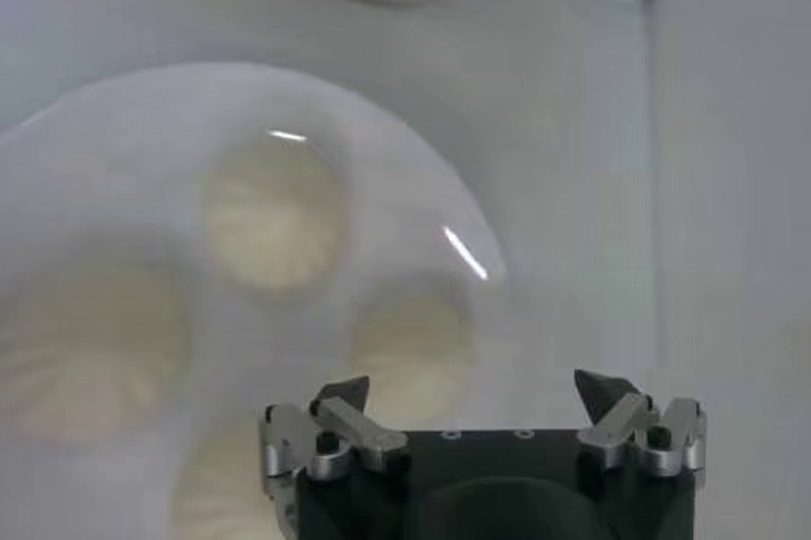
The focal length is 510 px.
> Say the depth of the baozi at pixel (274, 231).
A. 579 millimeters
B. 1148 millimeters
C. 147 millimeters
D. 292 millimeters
D
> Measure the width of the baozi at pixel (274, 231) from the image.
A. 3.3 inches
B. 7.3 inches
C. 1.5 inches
A
